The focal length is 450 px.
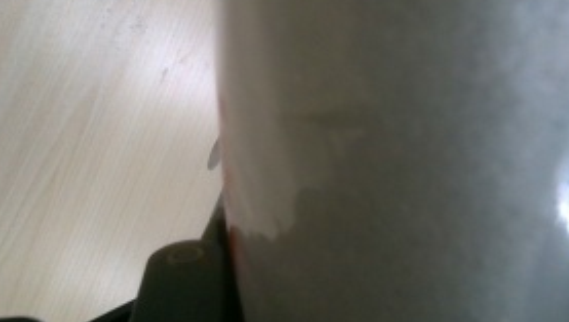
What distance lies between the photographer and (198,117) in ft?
1.37

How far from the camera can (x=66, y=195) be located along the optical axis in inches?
10.82

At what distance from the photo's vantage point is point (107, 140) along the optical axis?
291 mm

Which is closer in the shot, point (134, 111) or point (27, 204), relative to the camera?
point (27, 204)

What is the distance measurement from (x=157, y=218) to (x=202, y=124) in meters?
0.10

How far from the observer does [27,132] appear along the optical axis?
0.22 meters

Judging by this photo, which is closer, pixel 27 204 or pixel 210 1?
pixel 27 204

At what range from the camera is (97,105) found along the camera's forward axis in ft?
0.87

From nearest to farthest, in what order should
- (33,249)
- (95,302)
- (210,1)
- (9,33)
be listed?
(9,33), (33,249), (210,1), (95,302)

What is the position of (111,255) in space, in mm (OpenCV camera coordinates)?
(-133, 74, 366)

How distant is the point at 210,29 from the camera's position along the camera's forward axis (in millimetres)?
363

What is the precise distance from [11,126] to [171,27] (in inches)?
5.00

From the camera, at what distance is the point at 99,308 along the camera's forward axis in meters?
0.39

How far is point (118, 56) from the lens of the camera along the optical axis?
0.26 meters

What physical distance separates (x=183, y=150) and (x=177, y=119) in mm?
49

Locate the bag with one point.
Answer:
(475, 158)

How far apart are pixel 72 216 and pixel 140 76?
0.10 m

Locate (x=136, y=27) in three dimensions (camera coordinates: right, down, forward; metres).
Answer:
(-0.084, -0.077, 0.266)
